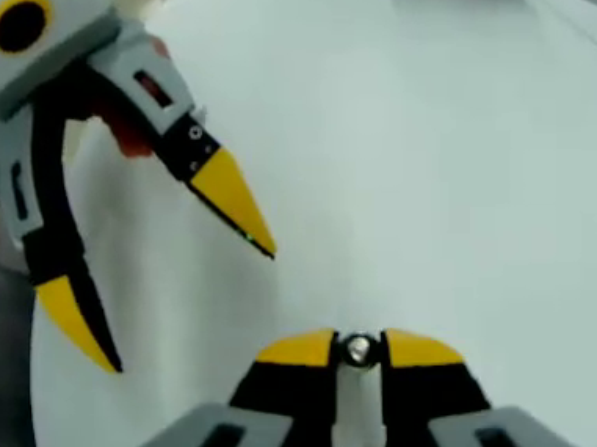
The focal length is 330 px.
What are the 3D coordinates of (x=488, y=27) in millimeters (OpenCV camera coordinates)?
(215, -226, 287)

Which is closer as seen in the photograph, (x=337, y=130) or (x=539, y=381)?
(x=539, y=381)

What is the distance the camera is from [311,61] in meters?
0.27

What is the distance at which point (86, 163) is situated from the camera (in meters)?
0.23

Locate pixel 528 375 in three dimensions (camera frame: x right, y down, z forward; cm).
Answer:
(13.7, 10.4, 15.5)

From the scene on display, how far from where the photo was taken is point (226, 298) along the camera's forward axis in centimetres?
19.1

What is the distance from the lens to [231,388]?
170 mm

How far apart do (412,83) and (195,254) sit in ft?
0.71

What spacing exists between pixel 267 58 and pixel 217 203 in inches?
7.65

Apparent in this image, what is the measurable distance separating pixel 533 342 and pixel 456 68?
24.6 centimetres

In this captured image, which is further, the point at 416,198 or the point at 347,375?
the point at 416,198

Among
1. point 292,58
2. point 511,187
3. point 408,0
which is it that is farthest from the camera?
point 408,0

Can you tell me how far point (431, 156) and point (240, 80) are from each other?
16.9cm

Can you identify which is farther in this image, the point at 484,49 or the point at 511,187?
the point at 484,49

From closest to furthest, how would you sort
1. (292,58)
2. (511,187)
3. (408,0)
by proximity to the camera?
(511,187) → (292,58) → (408,0)

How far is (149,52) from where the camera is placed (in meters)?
0.13

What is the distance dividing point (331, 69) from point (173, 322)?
0.754ft

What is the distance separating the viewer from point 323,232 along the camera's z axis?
0.667 ft

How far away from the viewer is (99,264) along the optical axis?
0.662 ft

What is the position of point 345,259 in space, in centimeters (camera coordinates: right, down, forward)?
(2.8, 2.2, 19.6)

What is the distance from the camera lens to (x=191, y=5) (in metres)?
0.32

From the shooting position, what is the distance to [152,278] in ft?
0.65

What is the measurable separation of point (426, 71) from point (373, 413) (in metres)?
0.27
